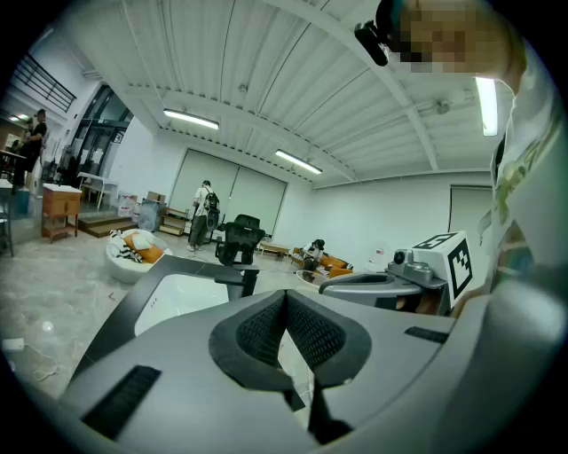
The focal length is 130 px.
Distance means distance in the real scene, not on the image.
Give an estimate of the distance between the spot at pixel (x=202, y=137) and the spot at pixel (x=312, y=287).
~5.03 meters
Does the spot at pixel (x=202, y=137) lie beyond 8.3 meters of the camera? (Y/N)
N
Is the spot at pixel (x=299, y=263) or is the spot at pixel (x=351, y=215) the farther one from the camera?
The spot at pixel (x=299, y=263)
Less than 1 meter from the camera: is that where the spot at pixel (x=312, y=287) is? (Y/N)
N
